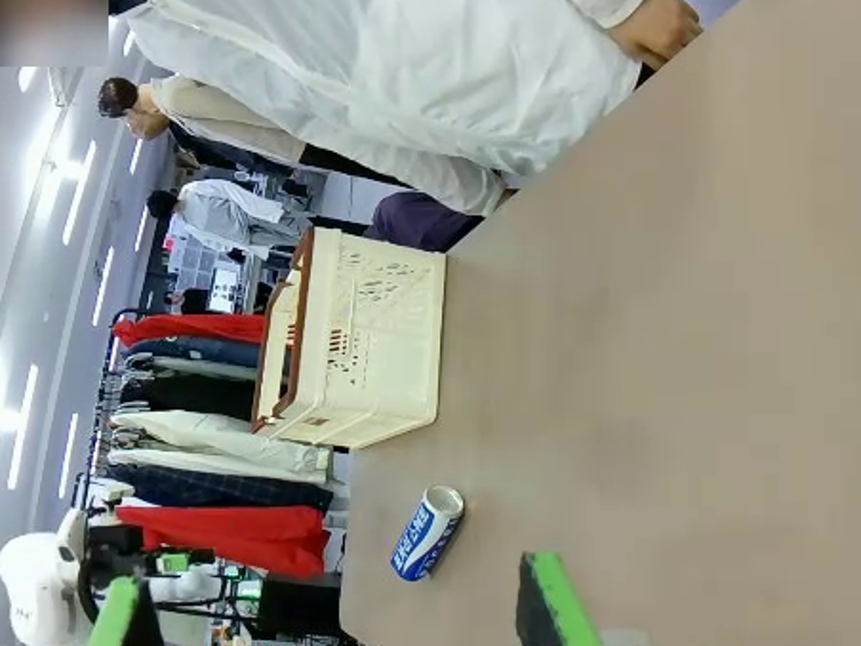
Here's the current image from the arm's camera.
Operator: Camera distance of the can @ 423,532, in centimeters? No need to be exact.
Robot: The distance between the lens and the can @ 423,532 is 81 centimeters.
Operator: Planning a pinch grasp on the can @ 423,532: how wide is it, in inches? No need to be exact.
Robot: The can @ 423,532 measures 2 inches across.
